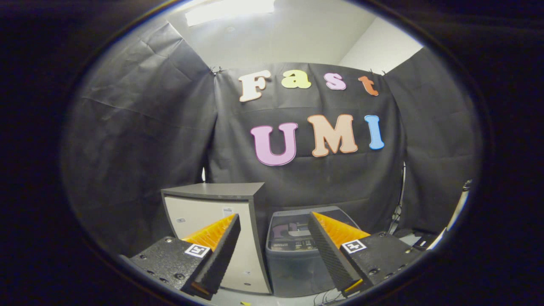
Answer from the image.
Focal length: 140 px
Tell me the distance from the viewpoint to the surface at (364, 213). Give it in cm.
32.1 centimeters.

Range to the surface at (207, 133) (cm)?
34.0 centimeters.

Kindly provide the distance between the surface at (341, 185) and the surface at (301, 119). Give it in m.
0.225 meters.

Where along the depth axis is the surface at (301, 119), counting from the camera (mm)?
346 millimeters.

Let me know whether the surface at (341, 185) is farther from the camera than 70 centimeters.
No.

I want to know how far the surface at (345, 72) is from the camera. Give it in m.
0.392 meters.

